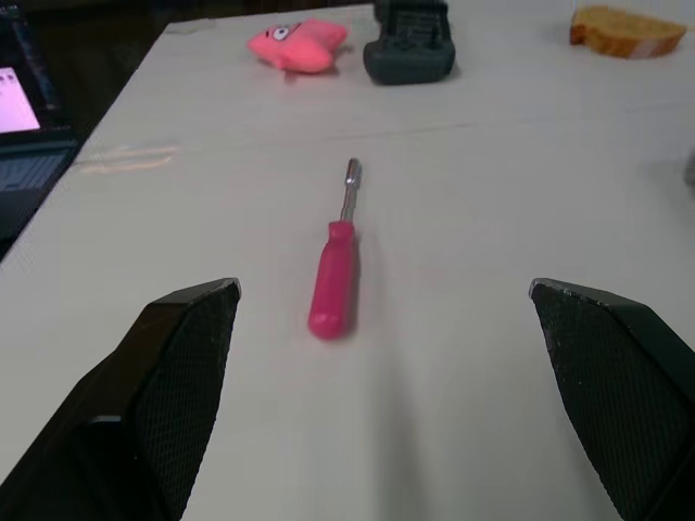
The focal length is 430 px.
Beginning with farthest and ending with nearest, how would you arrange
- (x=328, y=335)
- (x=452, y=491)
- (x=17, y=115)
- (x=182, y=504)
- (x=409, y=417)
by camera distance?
(x=17, y=115) > (x=328, y=335) > (x=409, y=417) > (x=452, y=491) > (x=182, y=504)

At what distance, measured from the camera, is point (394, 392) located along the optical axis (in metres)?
0.21

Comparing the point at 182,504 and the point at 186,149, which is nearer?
the point at 182,504

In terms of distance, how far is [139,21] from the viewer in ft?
2.75

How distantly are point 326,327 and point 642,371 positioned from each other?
0.17 m

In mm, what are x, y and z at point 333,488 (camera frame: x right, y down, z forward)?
(-8, 95, 176)

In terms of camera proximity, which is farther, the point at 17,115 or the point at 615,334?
the point at 17,115

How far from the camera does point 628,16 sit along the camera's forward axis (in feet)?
1.63

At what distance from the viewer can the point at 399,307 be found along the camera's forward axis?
24.4cm

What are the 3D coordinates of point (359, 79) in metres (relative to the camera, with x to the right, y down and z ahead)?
(0.008, -0.197, 0.470)

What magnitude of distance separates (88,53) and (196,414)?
1.00 m

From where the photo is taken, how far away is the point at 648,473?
2.51 inches

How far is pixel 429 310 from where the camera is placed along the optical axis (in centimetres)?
24.1

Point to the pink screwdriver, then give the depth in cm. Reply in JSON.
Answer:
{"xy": [333, 280], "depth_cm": 24.1}

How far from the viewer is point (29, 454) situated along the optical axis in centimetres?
5.4

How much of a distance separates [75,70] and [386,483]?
976mm

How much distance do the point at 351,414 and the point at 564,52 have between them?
49.1cm

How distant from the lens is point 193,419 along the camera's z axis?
73mm
